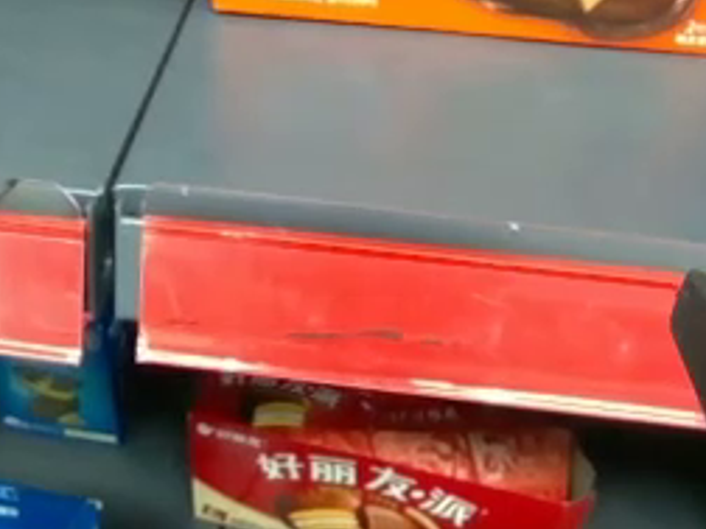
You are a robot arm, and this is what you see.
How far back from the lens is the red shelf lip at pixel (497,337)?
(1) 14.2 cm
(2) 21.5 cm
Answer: 2
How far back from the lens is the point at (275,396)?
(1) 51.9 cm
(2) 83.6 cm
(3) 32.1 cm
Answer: 1
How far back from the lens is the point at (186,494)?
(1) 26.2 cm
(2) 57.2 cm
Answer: 2
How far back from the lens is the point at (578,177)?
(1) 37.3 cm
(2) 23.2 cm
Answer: 2
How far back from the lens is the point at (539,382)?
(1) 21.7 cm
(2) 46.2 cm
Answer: 1
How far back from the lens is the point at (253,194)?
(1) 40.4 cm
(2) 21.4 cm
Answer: 2
